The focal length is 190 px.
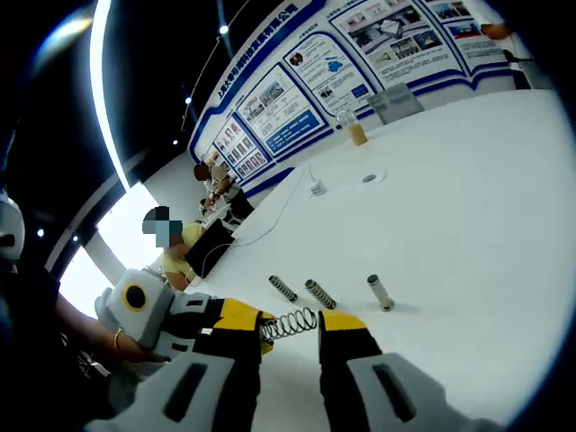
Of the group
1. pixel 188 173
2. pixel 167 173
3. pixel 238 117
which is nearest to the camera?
pixel 238 117

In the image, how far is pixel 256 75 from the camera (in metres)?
1.973

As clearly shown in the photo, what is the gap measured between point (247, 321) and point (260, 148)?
3.227 metres

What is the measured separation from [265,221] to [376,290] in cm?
59.3

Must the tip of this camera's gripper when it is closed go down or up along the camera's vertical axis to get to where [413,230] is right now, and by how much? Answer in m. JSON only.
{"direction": "up", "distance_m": 0.049}

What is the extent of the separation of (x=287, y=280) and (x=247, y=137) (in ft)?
10.239

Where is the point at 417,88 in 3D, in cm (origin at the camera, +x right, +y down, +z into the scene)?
(124.9, -132.6, 120.5)

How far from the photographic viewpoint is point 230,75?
82.98 inches

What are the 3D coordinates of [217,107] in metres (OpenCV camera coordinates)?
(-1.306, -2.032, 2.723)

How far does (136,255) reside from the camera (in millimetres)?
3238

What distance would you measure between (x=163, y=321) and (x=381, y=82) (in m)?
2.234

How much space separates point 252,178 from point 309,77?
2.407 meters

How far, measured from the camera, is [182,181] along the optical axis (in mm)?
4210

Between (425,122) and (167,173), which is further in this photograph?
(167,173)

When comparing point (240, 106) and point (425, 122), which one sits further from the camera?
point (240, 106)

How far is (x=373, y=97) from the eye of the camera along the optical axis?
1.247 metres

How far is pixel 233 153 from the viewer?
345.2 centimetres

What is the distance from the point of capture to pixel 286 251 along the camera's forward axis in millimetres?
438

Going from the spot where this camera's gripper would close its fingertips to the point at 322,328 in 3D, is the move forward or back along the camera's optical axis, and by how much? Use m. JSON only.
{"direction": "back", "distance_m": 0.044}

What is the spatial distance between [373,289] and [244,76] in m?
2.956

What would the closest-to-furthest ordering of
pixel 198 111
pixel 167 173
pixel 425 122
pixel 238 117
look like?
pixel 425 122 → pixel 238 117 → pixel 198 111 → pixel 167 173

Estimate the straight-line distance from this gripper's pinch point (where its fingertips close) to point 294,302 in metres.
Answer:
0.175

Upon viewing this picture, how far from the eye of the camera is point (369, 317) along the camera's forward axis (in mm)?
187

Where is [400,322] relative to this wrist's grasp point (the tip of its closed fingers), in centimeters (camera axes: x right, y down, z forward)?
(11.1, 4.4, 3.0)

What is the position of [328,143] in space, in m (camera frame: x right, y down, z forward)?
(0.499, -1.041, 2.318)

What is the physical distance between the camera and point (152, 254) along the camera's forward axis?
3491 mm

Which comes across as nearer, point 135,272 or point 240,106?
point 135,272
